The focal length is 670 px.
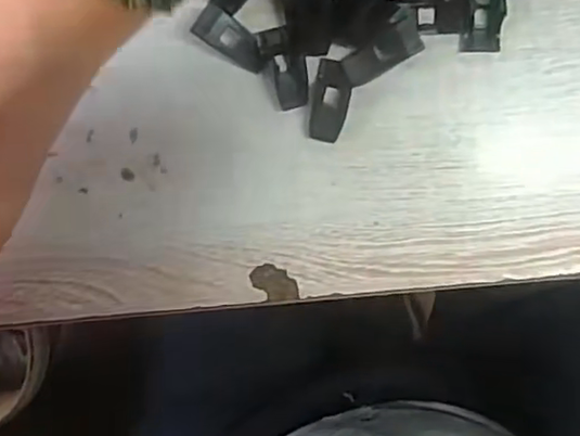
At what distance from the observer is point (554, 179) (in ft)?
1.151

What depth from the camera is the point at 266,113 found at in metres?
0.353

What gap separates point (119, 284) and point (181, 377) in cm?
22.8

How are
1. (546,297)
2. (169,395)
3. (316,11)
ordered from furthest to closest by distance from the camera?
(546,297)
(169,395)
(316,11)

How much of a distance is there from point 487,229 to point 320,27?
0.137 m

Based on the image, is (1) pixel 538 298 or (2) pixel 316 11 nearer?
(2) pixel 316 11

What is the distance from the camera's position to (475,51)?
0.344 metres

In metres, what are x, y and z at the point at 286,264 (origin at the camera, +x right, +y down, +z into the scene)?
(-0.002, 0.025, 0.362)

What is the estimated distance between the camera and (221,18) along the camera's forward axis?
335 millimetres

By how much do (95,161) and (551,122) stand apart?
0.240m

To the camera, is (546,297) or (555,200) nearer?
(555,200)

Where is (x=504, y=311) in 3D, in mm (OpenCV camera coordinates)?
(225, 98, 705)

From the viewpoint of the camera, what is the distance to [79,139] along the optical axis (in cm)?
35.6

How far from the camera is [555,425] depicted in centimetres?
67.9

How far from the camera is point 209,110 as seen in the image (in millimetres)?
355

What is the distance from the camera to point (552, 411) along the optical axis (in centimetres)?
68.2

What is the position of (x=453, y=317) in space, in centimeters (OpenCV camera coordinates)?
(17.8, 10.8, 73.0)

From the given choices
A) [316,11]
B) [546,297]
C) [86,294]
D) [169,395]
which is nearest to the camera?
[316,11]

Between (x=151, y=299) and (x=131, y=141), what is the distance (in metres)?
0.087

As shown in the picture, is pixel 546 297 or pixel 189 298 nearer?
pixel 189 298

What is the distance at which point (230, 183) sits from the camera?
0.361m

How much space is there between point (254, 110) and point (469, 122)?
0.370ft

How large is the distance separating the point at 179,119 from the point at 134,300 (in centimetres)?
10.2
